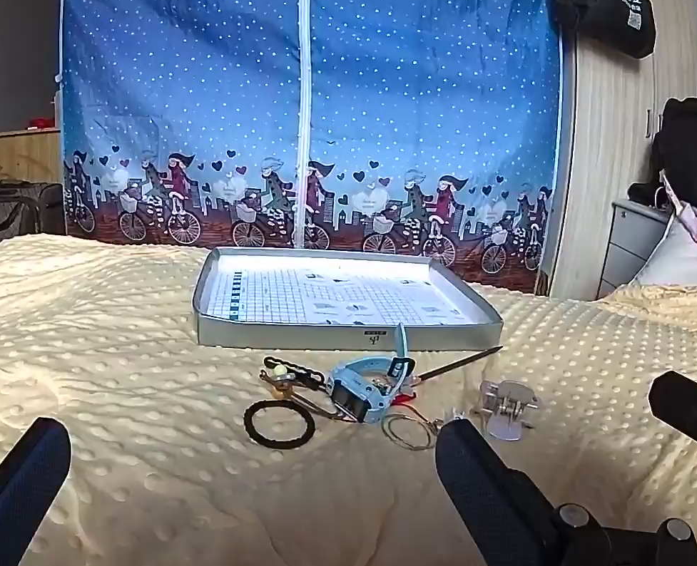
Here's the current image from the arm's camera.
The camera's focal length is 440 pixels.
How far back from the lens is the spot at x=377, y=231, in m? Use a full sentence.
The range from the camera to the spot at x=377, y=231 is 1.202 m.
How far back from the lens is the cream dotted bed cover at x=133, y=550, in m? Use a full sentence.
The range from the camera to the cream dotted bed cover at x=133, y=550 is 0.151 m.
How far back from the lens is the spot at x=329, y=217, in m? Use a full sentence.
The range from the camera to the spot at x=329, y=217 is 1.178 m.
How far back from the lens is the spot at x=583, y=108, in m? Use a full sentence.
The range from the camera to the spot at x=583, y=108 is 1.200 m.
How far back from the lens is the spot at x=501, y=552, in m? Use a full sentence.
The range from the camera to the spot at x=501, y=552 is 0.073 m.
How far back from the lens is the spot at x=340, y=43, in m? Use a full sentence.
The range from the camera to the spot at x=340, y=43 is 1.045 m.
